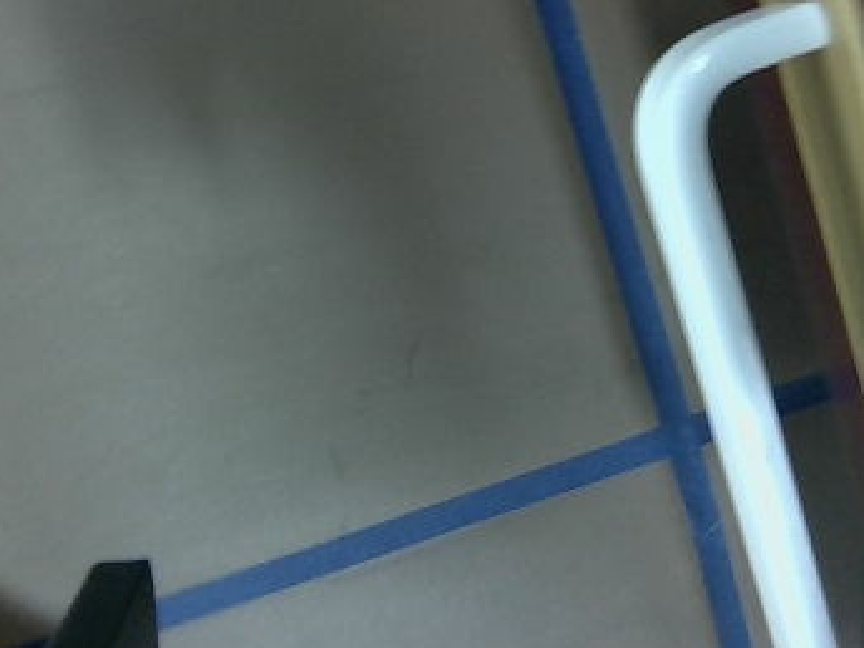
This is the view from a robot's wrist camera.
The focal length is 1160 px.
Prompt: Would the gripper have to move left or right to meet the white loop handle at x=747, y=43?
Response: I'd say right.

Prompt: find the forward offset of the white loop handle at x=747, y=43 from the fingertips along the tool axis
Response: Roughly 6.4 centimeters ahead of the tips.

